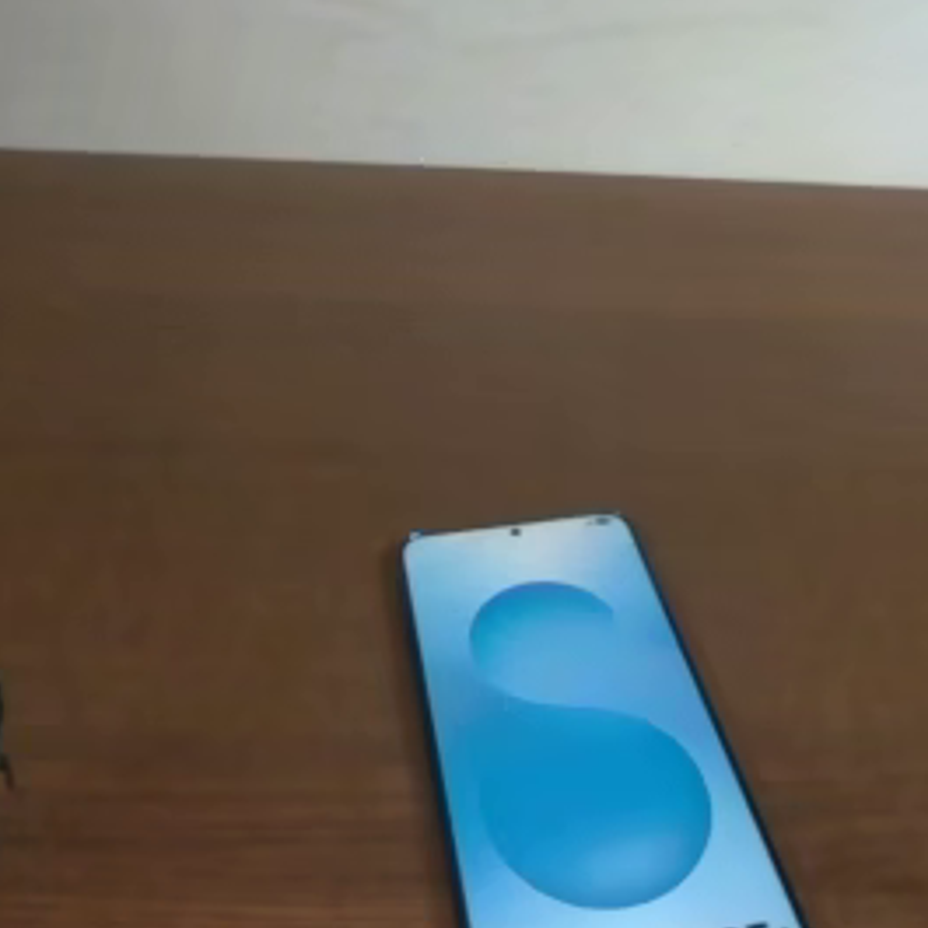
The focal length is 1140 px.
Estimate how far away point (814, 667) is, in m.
0.33
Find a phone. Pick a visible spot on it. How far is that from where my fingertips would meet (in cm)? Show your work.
Where the fingertips would meet: at (529, 724), depth: about 9.5 cm
Phone: at (611, 845), depth: about 26.7 cm
Forward = object depth - fingertip depth = 26.7 - 9.5 = 17.2 cm
Right of the fingertips: about 1.8 cm
Down from the fingertips: about 9.0 cm
Total distance = sqrt(forward^2 + right^2 + down^2) = sqrt(17.2^2 + 1.8^2 + 9.0^2) = 19.5 cm
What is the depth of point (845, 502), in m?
0.40
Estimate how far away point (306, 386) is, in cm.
43.9
